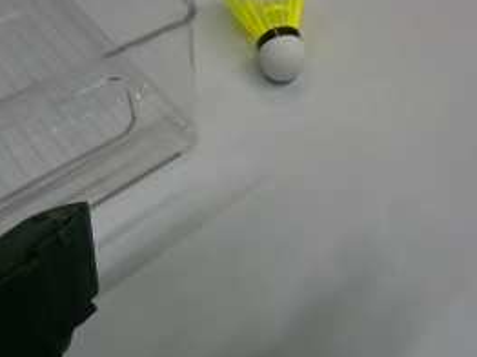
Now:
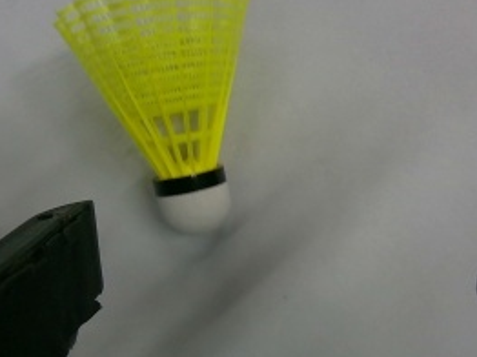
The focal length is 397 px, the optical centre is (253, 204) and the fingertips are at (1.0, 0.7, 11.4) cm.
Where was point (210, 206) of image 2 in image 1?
[291, 50]
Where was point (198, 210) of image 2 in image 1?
[283, 50]
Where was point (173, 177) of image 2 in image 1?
[264, 32]
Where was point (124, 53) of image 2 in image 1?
out of view
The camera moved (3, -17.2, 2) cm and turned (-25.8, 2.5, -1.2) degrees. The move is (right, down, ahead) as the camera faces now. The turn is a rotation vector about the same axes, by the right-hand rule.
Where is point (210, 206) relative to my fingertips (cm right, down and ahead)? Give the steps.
In image 1: (291, 50)
Lens distortion: small
Corrected for the turn = (291, 50) rotated by (25.8, -2.5, 1.2) degrees = (291, -219)
Disparity in y = -219 − 206 = -425 px
Pixels from centre = -219 − 204 = -423 px
Depth = (focal length × move down − pixels from centre × move ahead) ÷ disparity = (397 × (-17.2) − (-423) × 2) ÷ (-425) = (-6828.4 − (-846)) ÷ (-425) = -5982.4 ÷ (-425) = 14.1 cm
Right of the camera = (x − centre x) × depth ÷ focal length = (210 − 253) × 14.1 ÷ 397 = -1.5 cm
Down from the camera = (y − centre y) × depth ÷ focal length = (206 − 204) × 14.1 ÷ 397 = 0.1 cm
From the fingertips = (right, down, depth) − fingertips = (-1.5, 0.1, 14.1) − (1.0, 0.7, 11.4) = (-2.5, -0.6, 2.7) cm
Between the fingers? no
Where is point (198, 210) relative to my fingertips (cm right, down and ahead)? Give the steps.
In image 1: (283, 50)
Lens distortion: small
Corrected for the turn = (283, 50) rotated by (25.8, -2.5, 1.2) degrees = (280, -220)
Disparity in y = -220 − 210 = -430 px
Pixels from centre = -220 − 204 = -424 px
Depth = (focal length × move down − pixels from centre × move ahead) ÷ disparity = (397 × (-17.2) − (-424) × 2) ÷ (-430) = (-6828.4 − (-848)) ÷ (-430) = -5980.4 ÷ (-430) = 13.9 cm
Right of the camera = (x − centre x) × depth ÷ focal length = (198 − 253) × 13.9 ÷ 397 = -1.9 cm
Down from the camera = (y − centre y) × depth ÷ focal length = (210 − 204) × 13.9 ÷ 397 = 0.2 cm
From the fingertips = (right, down, depth) − fingertips = (-1.9, 0.2, 13.9) − (1.0, 0.7, 11.4) = (-2.9, -0.5, 2.5) cm
Between the fingers? no
